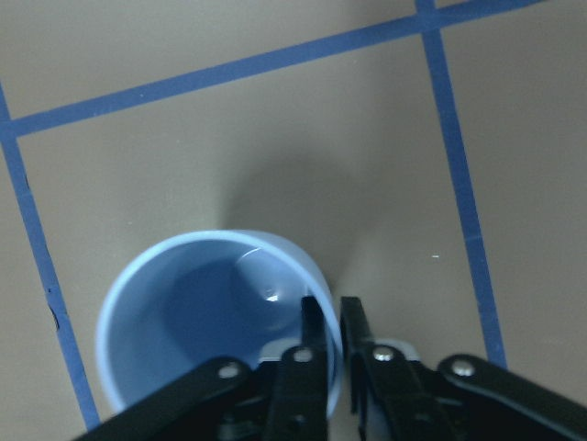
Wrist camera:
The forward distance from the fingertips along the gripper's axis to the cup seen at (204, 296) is 4.9 centimeters.
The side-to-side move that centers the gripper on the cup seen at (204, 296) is 6.0 centimeters to the left.
